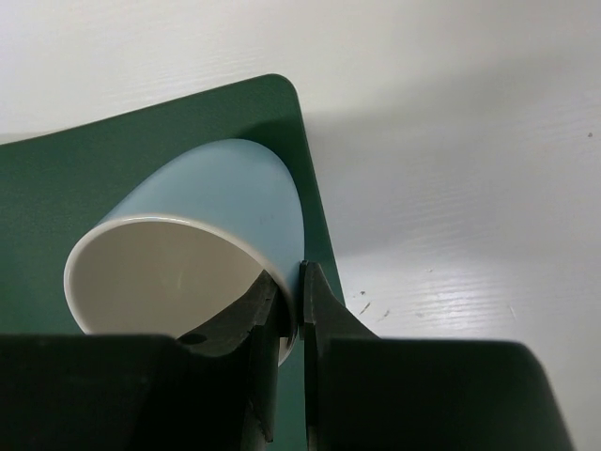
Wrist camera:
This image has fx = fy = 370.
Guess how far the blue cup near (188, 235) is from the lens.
About 17.5 centimetres from the camera.
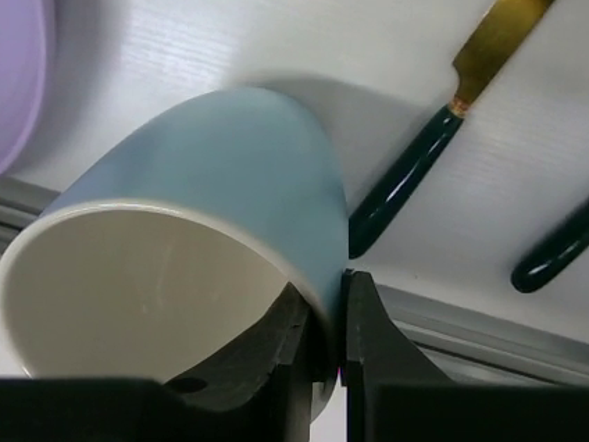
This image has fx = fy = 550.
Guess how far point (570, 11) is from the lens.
About 17.3 centimetres from the camera.
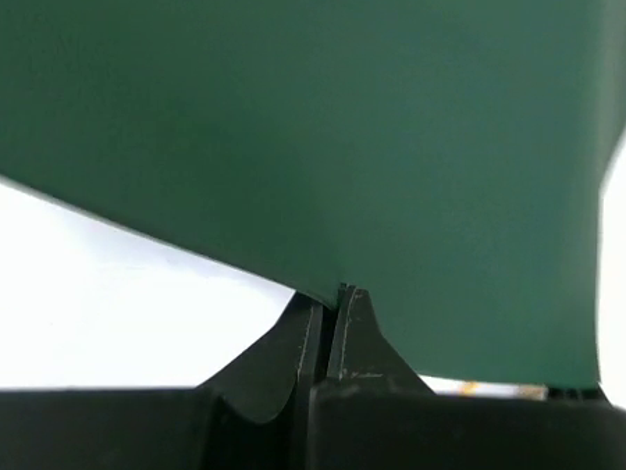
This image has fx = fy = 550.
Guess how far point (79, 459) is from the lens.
About 3.2 centimetres from the camera.
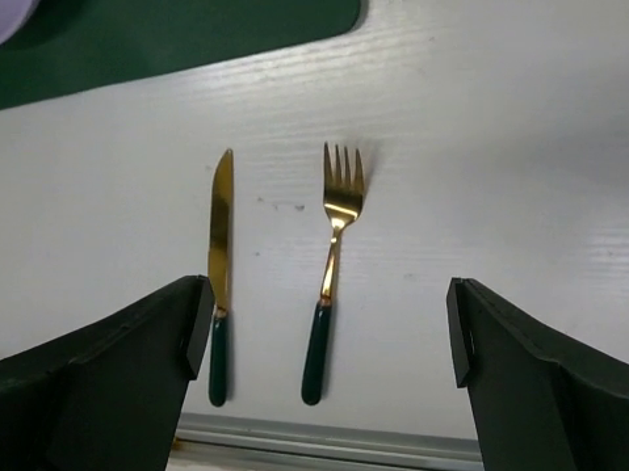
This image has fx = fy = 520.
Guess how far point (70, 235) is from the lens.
About 39.3 centimetres from the camera.
